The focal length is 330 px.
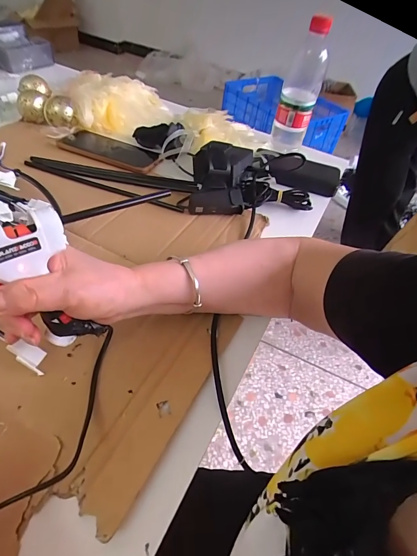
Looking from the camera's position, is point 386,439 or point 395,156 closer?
point 386,439

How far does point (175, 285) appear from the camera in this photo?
11.52 inches

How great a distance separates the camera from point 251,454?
1003 millimetres

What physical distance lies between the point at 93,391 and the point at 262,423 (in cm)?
90.5

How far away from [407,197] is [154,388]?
1646 millimetres

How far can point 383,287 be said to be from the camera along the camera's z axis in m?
0.288

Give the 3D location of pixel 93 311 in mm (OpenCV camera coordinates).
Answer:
(-86, 25, 243)

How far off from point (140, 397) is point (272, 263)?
7.02 inches

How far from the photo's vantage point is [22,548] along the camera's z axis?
218mm

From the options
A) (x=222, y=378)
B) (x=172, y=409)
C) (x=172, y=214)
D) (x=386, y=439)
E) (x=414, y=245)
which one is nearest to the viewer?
(x=386, y=439)

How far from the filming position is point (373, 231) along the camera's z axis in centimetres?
152.6

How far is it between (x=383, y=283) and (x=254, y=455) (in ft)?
2.941

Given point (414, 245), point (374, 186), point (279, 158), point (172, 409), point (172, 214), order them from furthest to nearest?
point (374, 186)
point (414, 245)
point (279, 158)
point (172, 214)
point (172, 409)

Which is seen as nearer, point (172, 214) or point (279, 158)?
point (172, 214)

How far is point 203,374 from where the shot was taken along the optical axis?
0.308 meters

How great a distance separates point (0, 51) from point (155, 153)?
520 millimetres

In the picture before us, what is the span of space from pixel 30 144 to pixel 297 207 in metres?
0.463

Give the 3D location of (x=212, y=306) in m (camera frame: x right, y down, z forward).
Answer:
(0.004, 0.029, 0.328)

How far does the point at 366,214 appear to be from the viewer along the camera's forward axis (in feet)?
4.753

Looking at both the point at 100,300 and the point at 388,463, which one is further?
the point at 100,300

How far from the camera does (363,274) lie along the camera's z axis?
0.292 meters

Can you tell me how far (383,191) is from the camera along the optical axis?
1.353m

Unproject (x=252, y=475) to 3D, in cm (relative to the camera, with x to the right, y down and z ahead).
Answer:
(6.4, 28.6, 47.2)
